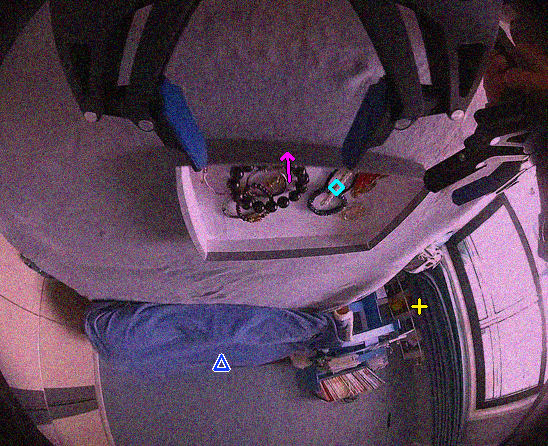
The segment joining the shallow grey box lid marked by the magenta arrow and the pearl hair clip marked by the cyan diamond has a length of 9 centimeters.
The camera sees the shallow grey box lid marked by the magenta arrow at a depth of 18 centimeters.
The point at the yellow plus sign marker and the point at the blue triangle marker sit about 184 centimeters from each other.
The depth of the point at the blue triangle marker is 96 centimeters.
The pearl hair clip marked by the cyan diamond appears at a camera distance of 24 centimeters.
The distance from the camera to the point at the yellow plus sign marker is 161 centimeters.
